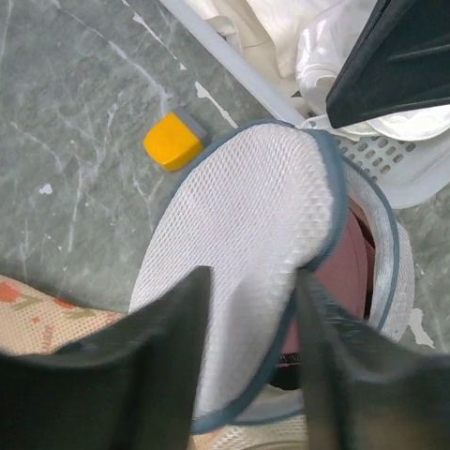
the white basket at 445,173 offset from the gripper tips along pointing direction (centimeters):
10.5
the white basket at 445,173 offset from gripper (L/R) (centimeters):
11.5 to the right
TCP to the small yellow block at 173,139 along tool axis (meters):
0.212
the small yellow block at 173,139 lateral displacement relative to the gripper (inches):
3.3 to the left
